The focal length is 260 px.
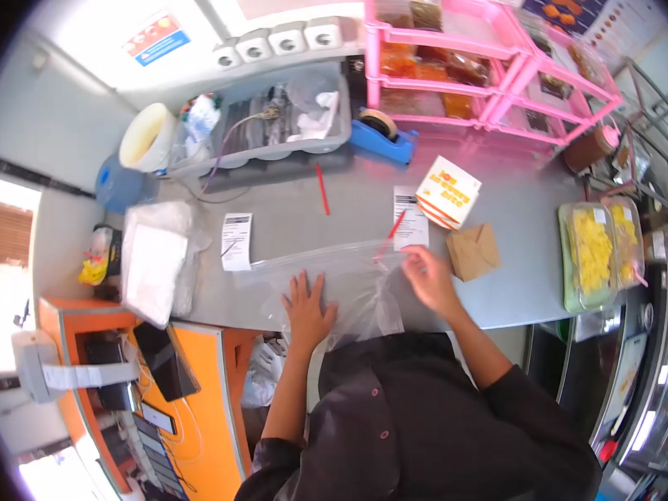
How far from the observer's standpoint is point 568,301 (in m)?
0.468

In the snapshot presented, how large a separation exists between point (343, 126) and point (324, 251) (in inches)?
11.46

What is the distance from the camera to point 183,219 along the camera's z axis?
63.3 cm

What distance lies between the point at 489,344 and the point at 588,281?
1.646 ft

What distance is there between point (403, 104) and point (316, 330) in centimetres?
60.7

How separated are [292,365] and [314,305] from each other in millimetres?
141

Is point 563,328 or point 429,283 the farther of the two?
point 563,328

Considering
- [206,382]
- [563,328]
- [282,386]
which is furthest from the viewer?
[563,328]

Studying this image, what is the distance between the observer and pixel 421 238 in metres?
0.553

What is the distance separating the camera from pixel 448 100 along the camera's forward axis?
1.839 ft

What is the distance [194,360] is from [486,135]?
3.511 feet

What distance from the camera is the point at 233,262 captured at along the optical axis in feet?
2.028

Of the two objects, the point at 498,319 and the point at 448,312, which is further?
the point at 498,319

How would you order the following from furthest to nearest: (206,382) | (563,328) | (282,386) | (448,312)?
(563,328) > (206,382) > (282,386) > (448,312)

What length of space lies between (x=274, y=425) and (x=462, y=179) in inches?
23.47

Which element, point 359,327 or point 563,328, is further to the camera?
point 563,328

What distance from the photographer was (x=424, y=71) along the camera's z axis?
0.448 meters

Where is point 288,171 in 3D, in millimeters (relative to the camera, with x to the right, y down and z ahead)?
(-130, -221, 695)

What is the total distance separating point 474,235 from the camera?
47.4 cm

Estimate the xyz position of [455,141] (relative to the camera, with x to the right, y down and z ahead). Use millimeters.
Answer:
(345, -317, 634)

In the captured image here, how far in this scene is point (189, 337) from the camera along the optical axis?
1.978 feet

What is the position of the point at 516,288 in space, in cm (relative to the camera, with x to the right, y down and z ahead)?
(47.4, 9.9, 53.9)

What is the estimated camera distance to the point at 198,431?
22.32 inches
